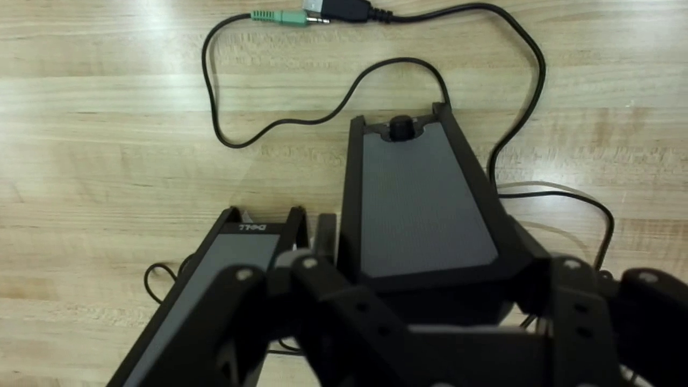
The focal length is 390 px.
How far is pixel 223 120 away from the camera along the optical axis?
0.29 meters

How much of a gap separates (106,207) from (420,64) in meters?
0.28

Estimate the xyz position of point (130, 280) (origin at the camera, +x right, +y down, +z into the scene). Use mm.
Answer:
(-198, 81, 367)

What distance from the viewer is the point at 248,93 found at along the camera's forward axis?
0.28 m

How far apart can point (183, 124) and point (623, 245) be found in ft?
1.12

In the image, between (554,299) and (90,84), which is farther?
(90,84)

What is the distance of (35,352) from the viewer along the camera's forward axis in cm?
42.3

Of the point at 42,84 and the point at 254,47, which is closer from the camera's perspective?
the point at 254,47

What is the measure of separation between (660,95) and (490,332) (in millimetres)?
247

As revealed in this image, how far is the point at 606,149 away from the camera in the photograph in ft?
0.88

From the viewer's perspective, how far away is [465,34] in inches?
9.88

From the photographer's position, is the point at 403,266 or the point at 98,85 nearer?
the point at 403,266

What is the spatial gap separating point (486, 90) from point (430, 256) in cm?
16.4

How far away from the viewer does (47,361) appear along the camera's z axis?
16.77 inches

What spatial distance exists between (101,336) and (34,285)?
0.08 meters

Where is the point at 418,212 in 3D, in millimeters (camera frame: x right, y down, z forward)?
(31, 7, 166)

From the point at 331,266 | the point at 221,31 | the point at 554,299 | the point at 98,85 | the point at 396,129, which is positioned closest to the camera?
the point at 554,299

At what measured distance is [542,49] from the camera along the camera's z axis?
0.818ft

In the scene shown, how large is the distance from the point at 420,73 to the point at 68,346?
44.2 centimetres

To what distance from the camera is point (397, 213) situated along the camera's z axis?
0.548 feet

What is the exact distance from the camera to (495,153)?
0.28 meters

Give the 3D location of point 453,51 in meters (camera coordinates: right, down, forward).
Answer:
(0.071, -0.093, 0.256)

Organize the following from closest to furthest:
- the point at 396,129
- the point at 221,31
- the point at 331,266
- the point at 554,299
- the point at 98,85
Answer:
the point at 554,299 → the point at 331,266 → the point at 396,129 → the point at 221,31 → the point at 98,85
